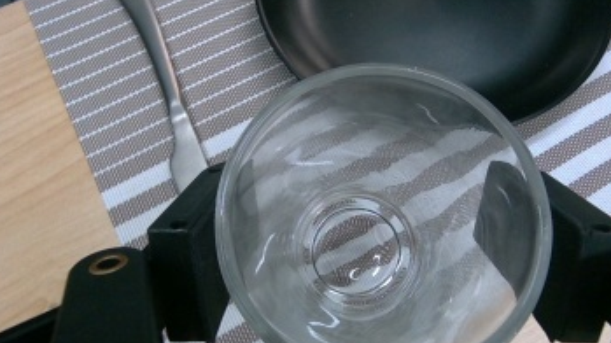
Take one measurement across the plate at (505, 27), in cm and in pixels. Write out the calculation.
Physical size ≈ 18.7 cm
Edge pixels: (272, 42), (608, 42)
Size in the image = 608 - 272 = 336 px
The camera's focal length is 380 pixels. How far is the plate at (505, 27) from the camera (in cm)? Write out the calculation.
Distance = focal length * physical size / size in the image = 380 * 18.7 / 336 = 21.1 cm
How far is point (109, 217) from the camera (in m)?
0.212
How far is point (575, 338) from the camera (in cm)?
8.4
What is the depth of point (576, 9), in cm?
22.5
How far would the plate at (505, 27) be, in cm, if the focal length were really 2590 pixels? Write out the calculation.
Distance = focal length * physical size / size in the image = 2590 * 18.7 / 336 = 144.1 cm
